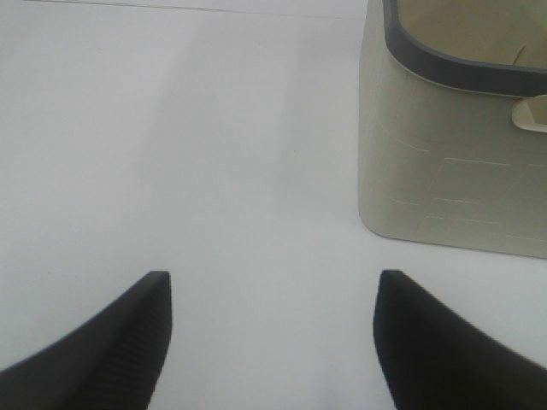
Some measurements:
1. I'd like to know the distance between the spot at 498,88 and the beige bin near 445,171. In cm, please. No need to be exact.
Approx. 8 centimetres
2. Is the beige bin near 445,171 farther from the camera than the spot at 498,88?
Yes
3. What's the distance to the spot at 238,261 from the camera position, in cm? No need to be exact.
Approx. 40 centimetres
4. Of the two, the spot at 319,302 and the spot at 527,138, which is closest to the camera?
The spot at 527,138
